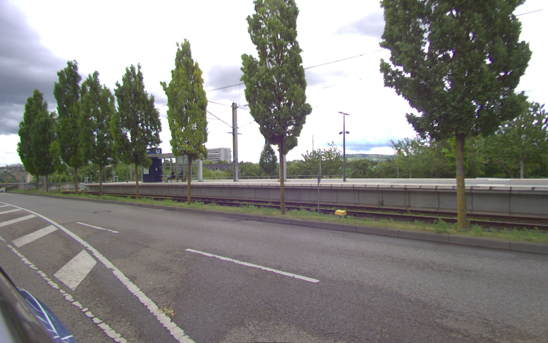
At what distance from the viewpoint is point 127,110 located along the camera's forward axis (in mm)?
16931

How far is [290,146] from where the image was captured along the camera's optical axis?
33.7 feet

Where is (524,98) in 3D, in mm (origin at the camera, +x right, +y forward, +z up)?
(5757, 6440, 1580)

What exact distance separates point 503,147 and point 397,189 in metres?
15.2

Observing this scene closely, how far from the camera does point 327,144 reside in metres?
32.0

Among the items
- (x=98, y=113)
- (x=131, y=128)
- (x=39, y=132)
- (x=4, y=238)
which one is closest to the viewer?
(x=4, y=238)

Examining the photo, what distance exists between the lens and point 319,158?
3007 centimetres

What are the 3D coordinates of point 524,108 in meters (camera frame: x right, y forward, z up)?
(5.80, 6.47, 1.37)

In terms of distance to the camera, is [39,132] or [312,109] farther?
[39,132]

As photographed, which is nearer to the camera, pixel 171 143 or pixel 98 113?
pixel 171 143

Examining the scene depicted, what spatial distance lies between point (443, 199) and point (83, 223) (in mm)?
13933

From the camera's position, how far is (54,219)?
10362mm

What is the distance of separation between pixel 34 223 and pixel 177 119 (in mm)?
6815

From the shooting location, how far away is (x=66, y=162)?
24.2 meters

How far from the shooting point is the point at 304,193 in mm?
16630

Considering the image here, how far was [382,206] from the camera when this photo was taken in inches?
529

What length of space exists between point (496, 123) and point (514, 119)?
1.19 ft

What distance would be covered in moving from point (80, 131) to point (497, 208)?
28.9m

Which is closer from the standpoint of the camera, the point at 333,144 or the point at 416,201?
the point at 416,201

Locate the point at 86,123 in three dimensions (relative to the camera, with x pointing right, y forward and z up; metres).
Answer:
(-13.10, 20.34, 3.29)

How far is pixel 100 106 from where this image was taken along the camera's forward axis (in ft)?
70.5

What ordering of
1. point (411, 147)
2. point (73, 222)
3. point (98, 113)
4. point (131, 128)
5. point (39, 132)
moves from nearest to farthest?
point (73, 222) < point (131, 128) < point (98, 113) < point (411, 147) < point (39, 132)

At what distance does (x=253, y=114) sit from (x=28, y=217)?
9.72 metres
